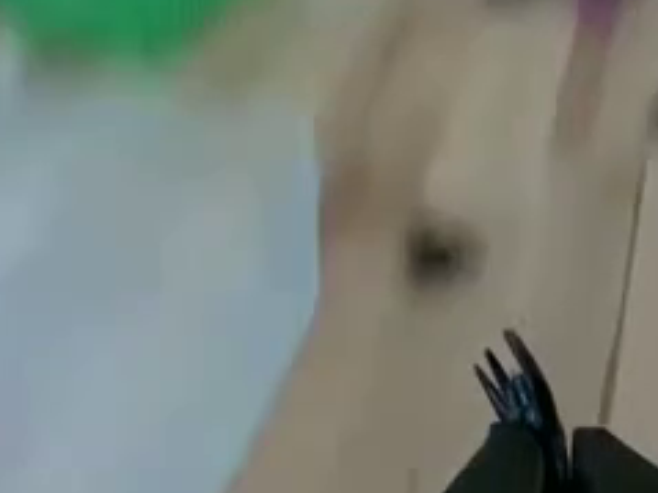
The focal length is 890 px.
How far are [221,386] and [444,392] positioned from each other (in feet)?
0.25

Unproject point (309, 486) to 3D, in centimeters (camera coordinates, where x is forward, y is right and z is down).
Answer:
(27.7, -0.5, 7.4)

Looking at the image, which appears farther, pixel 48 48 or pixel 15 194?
pixel 48 48

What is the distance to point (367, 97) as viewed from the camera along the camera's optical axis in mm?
414

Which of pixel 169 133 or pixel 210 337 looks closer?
pixel 210 337

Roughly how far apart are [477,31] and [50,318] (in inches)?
9.34

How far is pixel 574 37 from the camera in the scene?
425mm

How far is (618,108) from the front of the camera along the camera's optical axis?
15.10 inches

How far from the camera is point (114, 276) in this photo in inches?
13.99

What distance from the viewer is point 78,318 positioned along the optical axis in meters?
0.34

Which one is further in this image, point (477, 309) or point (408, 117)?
point (408, 117)

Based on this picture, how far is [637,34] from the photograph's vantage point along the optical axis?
0.42 m

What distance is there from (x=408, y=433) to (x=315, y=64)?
0.700 ft

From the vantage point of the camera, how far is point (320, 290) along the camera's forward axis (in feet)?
1.10

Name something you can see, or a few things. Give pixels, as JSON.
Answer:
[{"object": "tiny black plastic spider trinket", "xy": [524, 389]}]

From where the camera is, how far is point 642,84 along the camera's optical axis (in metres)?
0.39

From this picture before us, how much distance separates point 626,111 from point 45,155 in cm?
25.4

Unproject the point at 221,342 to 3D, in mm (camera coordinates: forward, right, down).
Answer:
(323, -36, 34)
